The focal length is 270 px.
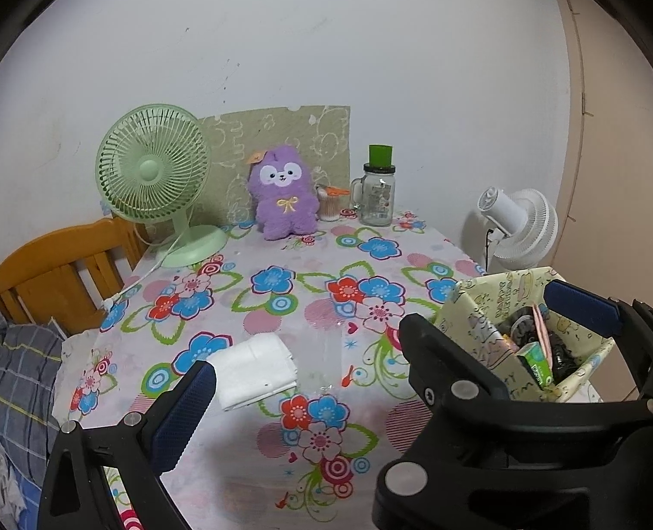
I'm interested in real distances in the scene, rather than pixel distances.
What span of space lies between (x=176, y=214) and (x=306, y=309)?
0.303 meters

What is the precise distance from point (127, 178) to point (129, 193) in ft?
0.088

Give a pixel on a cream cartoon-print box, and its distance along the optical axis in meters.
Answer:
[476, 318], 0.212 meters

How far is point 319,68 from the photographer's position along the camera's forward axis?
0.521 metres

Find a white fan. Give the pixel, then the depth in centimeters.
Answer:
[523,228], 65.8 centimeters

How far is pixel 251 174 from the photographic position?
56.7 cm

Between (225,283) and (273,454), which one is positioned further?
(225,283)

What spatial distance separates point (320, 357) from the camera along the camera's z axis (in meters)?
0.298

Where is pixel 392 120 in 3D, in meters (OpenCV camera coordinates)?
(0.179, -0.397, 0.632)

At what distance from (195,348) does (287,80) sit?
600 millimetres

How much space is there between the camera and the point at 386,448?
0.199 m

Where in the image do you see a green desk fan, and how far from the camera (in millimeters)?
(153, 177), 349 millimeters

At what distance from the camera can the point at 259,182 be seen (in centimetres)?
55.2

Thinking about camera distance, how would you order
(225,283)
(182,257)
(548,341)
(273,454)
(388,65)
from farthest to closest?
(388,65), (182,257), (225,283), (548,341), (273,454)

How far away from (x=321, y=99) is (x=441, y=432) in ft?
2.257

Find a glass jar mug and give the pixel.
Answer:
(379,194)

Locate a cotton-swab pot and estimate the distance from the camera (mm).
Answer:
(330, 202), 620 mm

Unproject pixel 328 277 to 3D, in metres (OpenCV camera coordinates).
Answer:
(0.004, 0.020, 0.441)

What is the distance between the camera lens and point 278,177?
549 mm

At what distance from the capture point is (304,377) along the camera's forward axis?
0.274 meters

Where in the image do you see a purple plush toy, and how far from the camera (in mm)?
[282,194], 543 mm

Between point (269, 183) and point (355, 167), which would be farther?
point (355, 167)

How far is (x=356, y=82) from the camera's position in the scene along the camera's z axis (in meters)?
0.558
